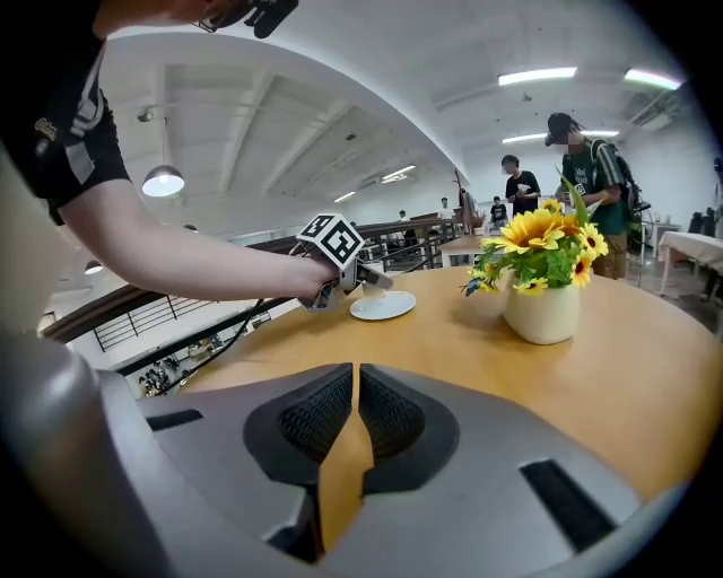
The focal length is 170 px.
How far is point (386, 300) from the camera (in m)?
0.419
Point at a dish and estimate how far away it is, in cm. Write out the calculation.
Location: (382, 305)
Edge pixels: (349, 309), (415, 301)
Apparent span = √((415 − 349)² + (309 − 301)²) = 66 px
Actual span ≈ 15.3 cm
Depth = focal length × actual span ÷ apparent span = 170 × 15.3 ÷ 66 = 39.4 cm
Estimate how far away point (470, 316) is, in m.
0.273
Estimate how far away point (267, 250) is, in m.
0.593
